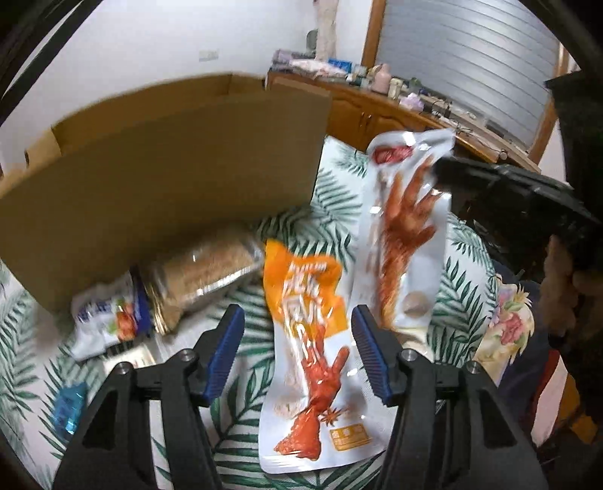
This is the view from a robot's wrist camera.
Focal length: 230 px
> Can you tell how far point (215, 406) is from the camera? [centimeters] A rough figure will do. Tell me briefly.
Point (215, 406) sits 11 cm from the camera.
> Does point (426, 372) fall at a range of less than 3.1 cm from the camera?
No.
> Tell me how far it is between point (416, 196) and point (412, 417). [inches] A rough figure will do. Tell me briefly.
The direct distance between point (416, 196) and point (412, 417) works out to 5 in.
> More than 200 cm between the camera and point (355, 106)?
No.
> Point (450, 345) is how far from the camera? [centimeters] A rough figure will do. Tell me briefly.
From the viewpoint of this photo, point (450, 345) is 16 cm away.
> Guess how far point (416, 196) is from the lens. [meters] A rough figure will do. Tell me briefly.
Seen from the camera, point (416, 196) lies at a depth of 0.14 m.
